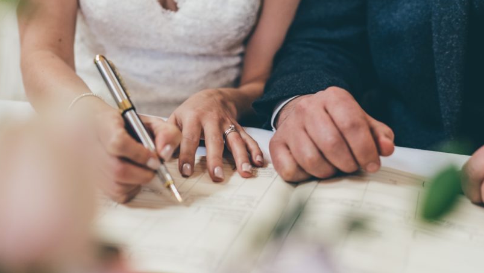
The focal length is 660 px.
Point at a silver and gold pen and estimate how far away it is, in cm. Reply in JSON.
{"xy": [132, 116], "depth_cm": 51.0}
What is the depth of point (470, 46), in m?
0.760
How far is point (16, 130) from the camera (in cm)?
25.2
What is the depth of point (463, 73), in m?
0.750
